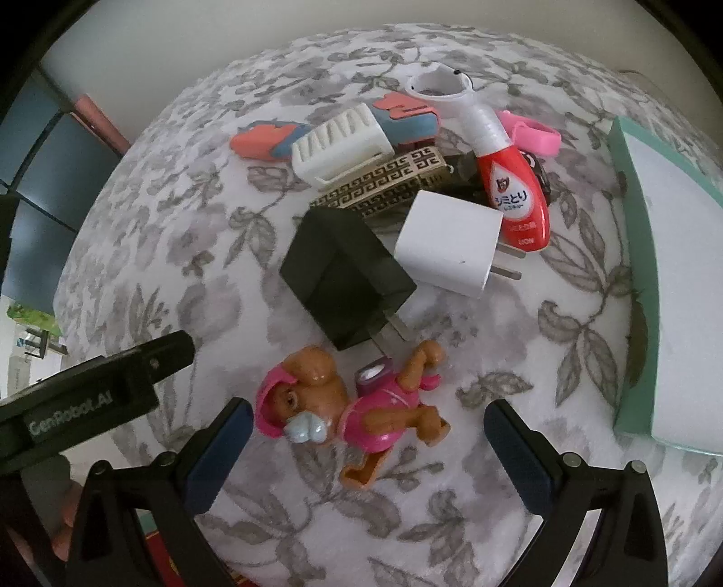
Question: How far into the scene is the spot at pixel <324, 304>, counting from the camera? Use metres. Tell me briefly.
Answer: Somewhere near 0.115 meters.

Question: quick q: the red bottle at pixel <515, 190> under 0.05 meters from the cam? (yes/no)
Answer: no

Question: Tell me the distance from the camera to the spot at pixel <271, 290>. Use metres. Tell me briefly.
Answer: Estimated at 0.154 meters.

Question: need distance the red bottle at pixel <515, 190> to the spot at pixel <281, 451>
Use metres. Tell me briefly.
Answer: 0.168 meters

